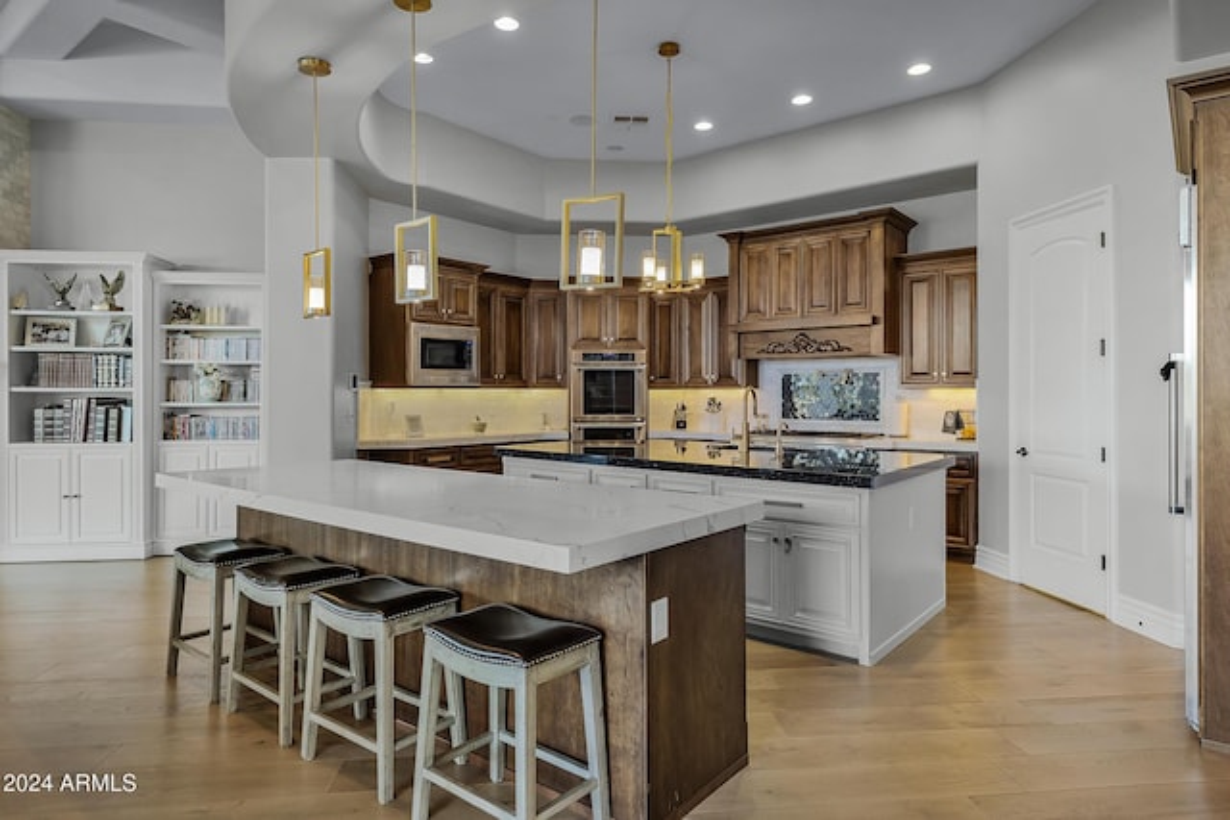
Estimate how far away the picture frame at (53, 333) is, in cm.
597.3
